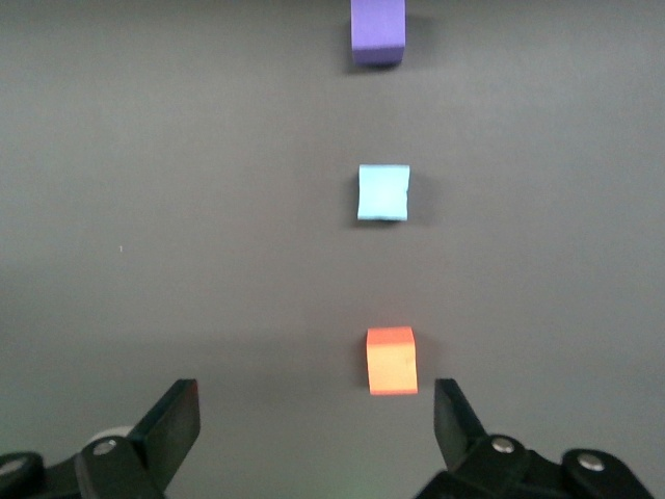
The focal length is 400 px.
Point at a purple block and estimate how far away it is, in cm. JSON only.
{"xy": [377, 20], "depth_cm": 45.6}
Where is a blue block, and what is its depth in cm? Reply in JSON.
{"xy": [384, 182], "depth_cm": 48.3}
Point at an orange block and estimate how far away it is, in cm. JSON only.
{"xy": [391, 345], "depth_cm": 50.9}
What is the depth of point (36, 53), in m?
0.561
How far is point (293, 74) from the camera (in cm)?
52.8
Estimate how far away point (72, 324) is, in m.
0.611
